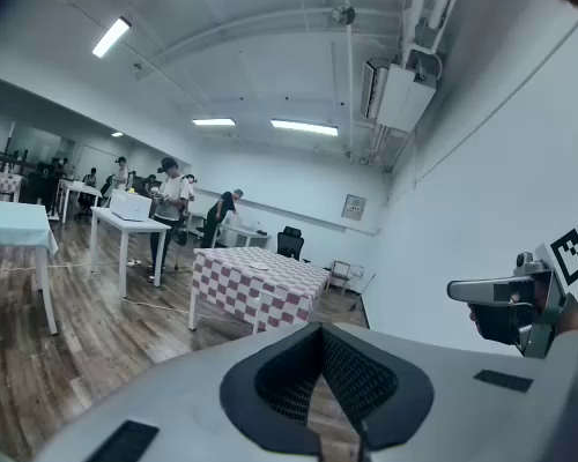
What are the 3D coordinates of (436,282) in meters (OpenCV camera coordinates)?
(1.047, 0.369, 0.963)

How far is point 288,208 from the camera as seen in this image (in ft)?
14.12

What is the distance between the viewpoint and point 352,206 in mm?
3819

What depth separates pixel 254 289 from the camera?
1.16 m

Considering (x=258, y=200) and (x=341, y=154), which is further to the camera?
(x=258, y=200)

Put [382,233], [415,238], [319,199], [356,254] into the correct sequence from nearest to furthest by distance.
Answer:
[415,238] → [382,233] → [356,254] → [319,199]

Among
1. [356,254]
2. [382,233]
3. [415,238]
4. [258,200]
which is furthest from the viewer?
[258,200]

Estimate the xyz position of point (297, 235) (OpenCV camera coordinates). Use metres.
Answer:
(0.165, 0.078, 3.391)

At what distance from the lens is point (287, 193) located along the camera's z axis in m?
4.34

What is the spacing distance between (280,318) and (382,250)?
2.48 metres

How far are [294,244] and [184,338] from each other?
7.799 feet

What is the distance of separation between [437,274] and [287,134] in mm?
4175

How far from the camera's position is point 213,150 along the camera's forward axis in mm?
5187

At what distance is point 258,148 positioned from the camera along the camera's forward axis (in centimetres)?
469.4

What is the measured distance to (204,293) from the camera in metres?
1.32

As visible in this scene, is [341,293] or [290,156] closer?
[341,293]

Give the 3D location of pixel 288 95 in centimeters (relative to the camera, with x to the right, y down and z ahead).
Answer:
(-8.7, -250.2, 282.3)

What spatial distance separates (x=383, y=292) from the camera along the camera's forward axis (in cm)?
212.9

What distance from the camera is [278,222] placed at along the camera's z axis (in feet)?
14.54

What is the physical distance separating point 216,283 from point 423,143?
9.287ft

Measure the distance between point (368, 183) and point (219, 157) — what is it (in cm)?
431.9

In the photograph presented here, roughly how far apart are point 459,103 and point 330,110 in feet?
7.64

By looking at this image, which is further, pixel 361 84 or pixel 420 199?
pixel 361 84
